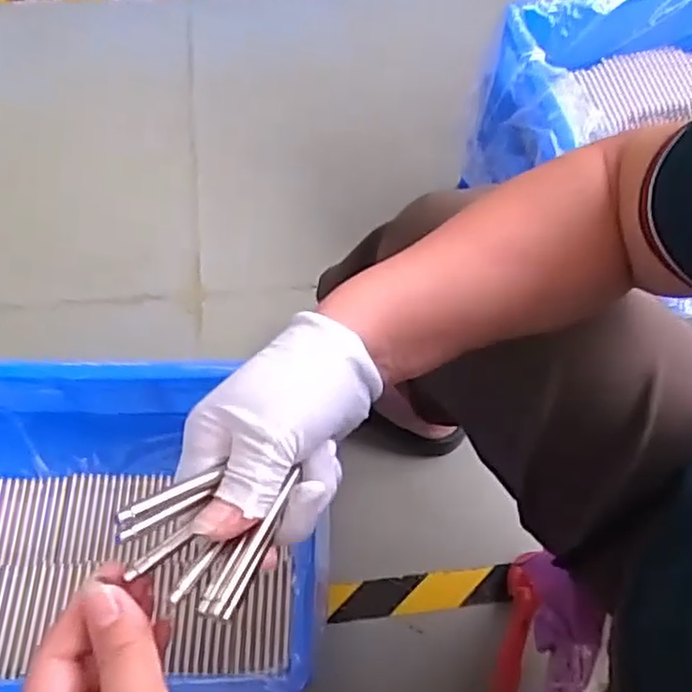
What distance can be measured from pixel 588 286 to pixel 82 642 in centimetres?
31.4

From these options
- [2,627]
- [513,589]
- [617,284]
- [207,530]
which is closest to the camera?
[207,530]

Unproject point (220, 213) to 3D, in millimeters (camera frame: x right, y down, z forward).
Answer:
(-209, -223, 1174)

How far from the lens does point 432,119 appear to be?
1232 millimetres

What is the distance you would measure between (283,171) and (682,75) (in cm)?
66.4

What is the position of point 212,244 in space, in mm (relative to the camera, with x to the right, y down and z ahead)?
(-225, -172, 1178)

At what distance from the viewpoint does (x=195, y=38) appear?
46.86 inches

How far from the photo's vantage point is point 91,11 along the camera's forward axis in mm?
1153

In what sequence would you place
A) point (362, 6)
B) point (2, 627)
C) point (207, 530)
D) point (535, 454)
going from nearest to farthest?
point (207, 530) < point (535, 454) < point (2, 627) < point (362, 6)

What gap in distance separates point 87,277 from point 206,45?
476 millimetres

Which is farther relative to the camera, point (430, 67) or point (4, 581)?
point (430, 67)

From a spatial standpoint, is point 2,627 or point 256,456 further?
point 2,627

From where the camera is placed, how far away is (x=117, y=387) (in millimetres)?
695

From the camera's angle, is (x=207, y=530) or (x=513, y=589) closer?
(x=207, y=530)

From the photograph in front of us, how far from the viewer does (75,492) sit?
702 mm

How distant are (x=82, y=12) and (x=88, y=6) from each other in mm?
15

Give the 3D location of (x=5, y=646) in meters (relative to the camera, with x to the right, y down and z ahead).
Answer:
(-0.289, 0.256, 0.592)

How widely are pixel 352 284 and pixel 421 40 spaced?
3.312 ft

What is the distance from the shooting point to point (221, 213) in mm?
1174

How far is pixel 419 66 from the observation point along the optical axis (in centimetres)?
121.7

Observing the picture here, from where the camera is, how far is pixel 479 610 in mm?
790

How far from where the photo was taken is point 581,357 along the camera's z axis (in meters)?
0.425

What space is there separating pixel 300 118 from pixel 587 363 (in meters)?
0.928
